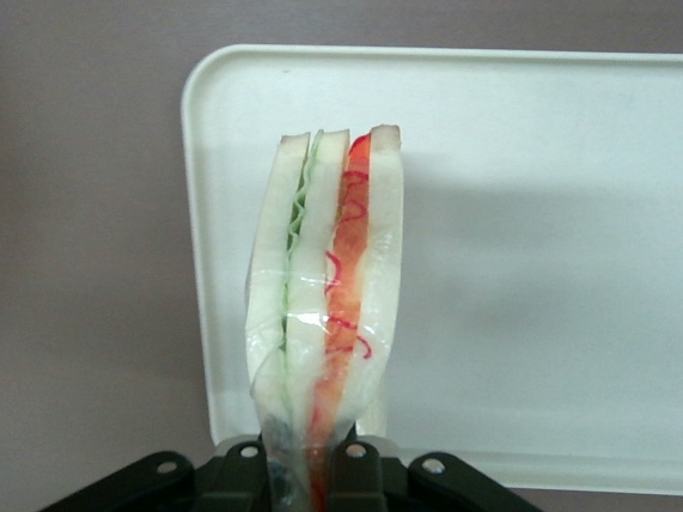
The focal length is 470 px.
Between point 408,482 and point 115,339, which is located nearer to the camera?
point 408,482

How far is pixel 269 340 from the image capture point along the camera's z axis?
0.139m

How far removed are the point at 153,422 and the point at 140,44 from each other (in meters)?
0.238

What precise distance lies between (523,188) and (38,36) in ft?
0.886

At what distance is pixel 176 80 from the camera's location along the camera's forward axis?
9.86 inches

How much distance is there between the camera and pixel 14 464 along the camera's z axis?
0.339 metres

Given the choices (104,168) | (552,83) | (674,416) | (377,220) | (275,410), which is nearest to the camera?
(275,410)

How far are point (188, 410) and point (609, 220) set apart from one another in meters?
0.288

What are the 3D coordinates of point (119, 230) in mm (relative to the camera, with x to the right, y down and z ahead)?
(-132, -15, 278)

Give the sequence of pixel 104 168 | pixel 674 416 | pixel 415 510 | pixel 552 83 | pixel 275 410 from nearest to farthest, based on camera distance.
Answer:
pixel 415 510, pixel 275 410, pixel 552 83, pixel 104 168, pixel 674 416

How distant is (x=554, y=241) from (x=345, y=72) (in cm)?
14.8

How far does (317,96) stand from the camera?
247 mm

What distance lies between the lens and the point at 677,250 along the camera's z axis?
0.256 metres

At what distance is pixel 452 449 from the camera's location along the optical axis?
0.308 m

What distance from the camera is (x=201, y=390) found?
1.012 feet

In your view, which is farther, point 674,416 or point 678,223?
point 674,416

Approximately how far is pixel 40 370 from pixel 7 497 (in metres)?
0.120

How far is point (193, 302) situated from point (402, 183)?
0.179 meters

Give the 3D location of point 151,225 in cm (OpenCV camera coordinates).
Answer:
(-11.2, -1.8, 27.6)

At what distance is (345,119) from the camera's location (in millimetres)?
249

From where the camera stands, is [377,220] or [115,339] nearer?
[377,220]

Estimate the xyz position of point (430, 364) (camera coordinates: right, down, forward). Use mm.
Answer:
(56, 68, 290)

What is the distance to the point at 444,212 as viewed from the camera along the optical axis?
0.259 metres
